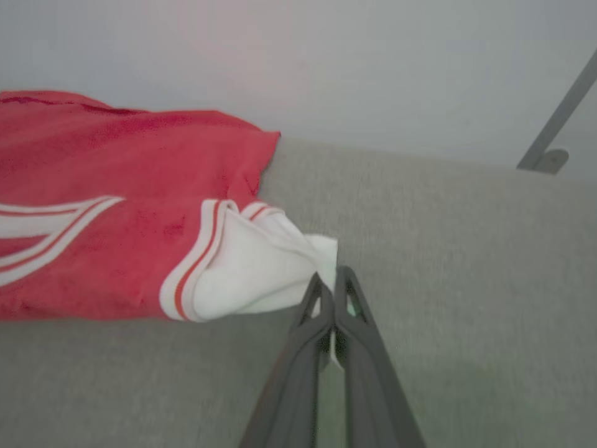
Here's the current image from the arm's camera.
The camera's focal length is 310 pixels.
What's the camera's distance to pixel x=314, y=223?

I'd estimate 22.3cm.

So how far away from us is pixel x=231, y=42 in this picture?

Approximately 36.8cm.

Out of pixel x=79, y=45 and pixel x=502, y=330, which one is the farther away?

Pixel x=79, y=45 is the farther one.

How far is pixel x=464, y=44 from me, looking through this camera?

32.0cm from the camera.

